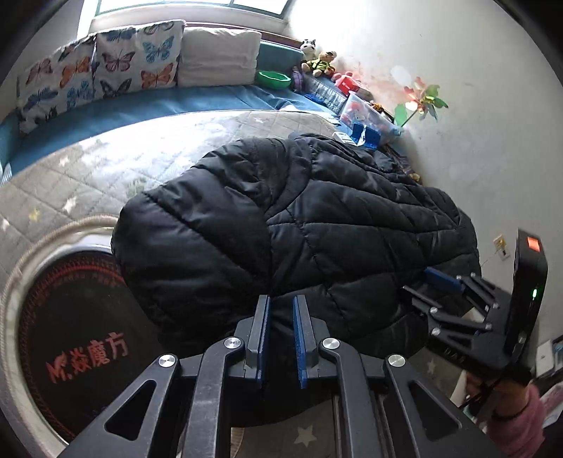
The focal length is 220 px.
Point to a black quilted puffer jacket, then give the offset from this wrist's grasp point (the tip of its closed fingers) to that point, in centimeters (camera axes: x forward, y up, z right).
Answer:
(298, 225), offset (3.3, 4.8, 1.3)

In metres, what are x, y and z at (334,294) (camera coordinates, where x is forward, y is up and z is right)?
(0.154, -0.038, 0.039)

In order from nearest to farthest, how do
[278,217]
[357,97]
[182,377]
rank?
[182,377] < [278,217] < [357,97]

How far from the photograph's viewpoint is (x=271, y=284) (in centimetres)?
14.3

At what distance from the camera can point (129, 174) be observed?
25.4 centimetres

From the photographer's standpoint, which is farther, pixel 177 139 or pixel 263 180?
pixel 177 139

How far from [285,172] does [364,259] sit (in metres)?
0.103

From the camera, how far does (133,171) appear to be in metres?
0.259

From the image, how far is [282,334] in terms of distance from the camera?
12.4 cm

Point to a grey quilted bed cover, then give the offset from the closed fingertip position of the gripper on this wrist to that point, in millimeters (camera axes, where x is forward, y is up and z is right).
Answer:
(116, 159), offset (128, 173, -271)

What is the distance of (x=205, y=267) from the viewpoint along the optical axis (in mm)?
120

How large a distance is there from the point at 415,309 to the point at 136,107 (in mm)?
1248

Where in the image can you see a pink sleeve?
[517, 419]

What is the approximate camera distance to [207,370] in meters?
0.061

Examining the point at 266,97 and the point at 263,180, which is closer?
the point at 263,180

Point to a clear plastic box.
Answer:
[369, 116]

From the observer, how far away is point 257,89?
1.172m

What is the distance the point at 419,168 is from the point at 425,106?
444 mm

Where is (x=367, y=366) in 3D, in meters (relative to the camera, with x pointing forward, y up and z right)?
(0.066, -0.045, 0.031)

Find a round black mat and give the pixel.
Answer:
[70, 345]

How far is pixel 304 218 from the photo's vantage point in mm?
168

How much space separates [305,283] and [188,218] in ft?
0.292
